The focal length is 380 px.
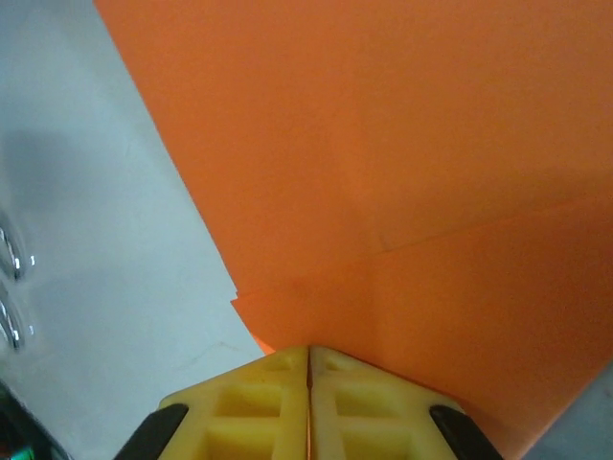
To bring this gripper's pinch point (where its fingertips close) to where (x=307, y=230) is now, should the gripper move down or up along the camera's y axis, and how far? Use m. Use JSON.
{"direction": "up", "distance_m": 0.034}

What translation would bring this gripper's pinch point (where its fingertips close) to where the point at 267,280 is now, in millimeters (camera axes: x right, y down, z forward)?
(-11, -21, 4)

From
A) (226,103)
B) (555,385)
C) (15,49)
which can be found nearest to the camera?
(555,385)

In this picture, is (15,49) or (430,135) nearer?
(430,135)

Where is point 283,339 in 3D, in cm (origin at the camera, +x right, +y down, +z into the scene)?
(-0.5, 2.8, 9.6)

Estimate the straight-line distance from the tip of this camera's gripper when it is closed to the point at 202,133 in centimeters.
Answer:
6.6

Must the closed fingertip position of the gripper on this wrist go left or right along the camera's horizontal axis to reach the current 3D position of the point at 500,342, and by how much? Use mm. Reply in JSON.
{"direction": "right", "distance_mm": 33}

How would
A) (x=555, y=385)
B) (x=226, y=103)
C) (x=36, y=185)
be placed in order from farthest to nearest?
(x=36, y=185) > (x=226, y=103) > (x=555, y=385)

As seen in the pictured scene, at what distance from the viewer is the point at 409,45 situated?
64 millimetres

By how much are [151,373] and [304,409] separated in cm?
11.1

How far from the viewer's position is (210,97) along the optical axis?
0.313ft

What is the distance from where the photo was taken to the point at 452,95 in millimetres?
61

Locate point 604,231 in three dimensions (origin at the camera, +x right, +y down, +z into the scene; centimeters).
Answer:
(4.3, 0.0, 5.4)

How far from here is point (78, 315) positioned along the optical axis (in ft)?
0.611

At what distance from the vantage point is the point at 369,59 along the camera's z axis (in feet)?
0.225

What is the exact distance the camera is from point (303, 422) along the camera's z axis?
6.0 centimetres

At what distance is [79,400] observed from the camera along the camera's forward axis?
0.214 meters

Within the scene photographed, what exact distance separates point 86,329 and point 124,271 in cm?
6.2

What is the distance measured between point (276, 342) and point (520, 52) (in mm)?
80

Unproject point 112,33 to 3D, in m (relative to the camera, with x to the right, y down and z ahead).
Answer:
(-0.059, -0.060, 0.114)

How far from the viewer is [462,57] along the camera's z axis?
0.195 feet

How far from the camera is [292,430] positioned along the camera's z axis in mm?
57

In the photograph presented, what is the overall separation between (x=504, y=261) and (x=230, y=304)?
75 millimetres

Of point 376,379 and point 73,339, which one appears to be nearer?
point 376,379

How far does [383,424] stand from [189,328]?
85mm

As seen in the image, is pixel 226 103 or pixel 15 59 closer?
pixel 226 103

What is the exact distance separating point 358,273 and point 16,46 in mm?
181
